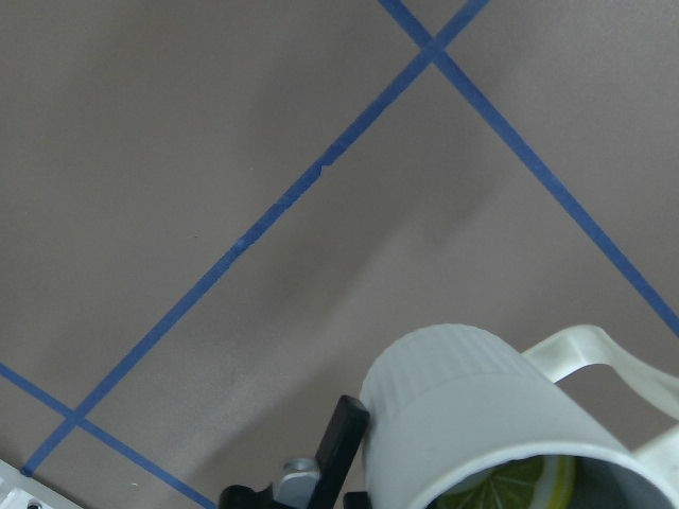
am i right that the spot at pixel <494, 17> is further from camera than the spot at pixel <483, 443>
yes

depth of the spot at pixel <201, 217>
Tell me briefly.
Somewhere near 34.6 cm.

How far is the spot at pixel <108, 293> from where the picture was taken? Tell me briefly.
It's roughly 36.3 cm from the lens.

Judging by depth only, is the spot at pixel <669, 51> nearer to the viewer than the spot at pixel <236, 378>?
yes

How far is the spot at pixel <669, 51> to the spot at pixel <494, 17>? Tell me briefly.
About 11.8 cm apart.

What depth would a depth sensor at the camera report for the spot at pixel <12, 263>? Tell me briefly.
Looks like 35.3 cm.

